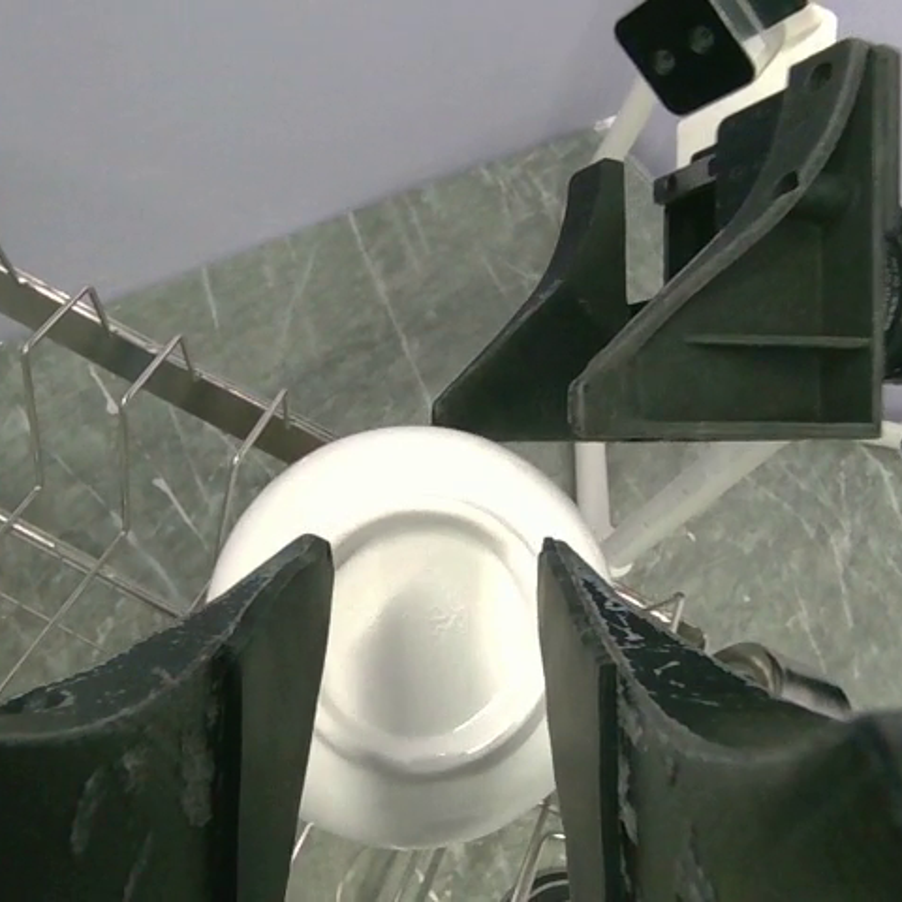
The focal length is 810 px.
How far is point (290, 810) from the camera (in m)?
0.116
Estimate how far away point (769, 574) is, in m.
0.691
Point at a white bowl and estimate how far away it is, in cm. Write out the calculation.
Location: (431, 508)
Edge pixels: (347, 438), (510, 822)
Span in pixels = √((510 - 347)² + (822 - 438)²) = 417 px
Actual span ≈ 9.5 cm
Depth = focal length × actual span / span in pixels = 810 × 9.5 / 417 = 18.5 cm
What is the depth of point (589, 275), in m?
0.274
